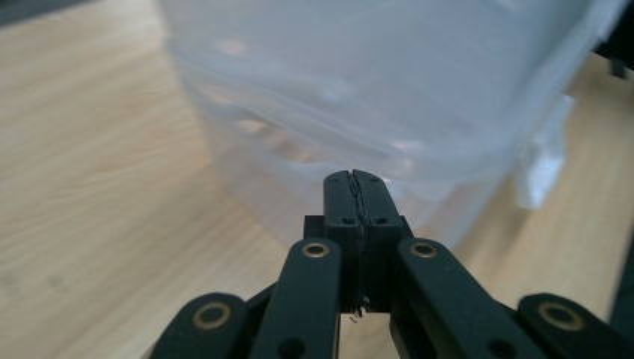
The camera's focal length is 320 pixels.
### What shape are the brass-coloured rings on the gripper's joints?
Round, like circles

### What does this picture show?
A black robot gripper is in front of a translucent plastic container on a light wood-grain surface.

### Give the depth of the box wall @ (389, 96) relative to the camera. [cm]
35.1

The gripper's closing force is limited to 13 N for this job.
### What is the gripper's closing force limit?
13 N

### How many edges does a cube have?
A cube has twelve edges.

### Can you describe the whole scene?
A black gripper with its fingers together reaches in from the bottom of the view. Behind it, a cloudy, see-through plastic container sits on a pale wood-grain surface. The background is blurry, with some dark areas near the edges.

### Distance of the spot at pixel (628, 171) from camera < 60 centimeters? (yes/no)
Yes

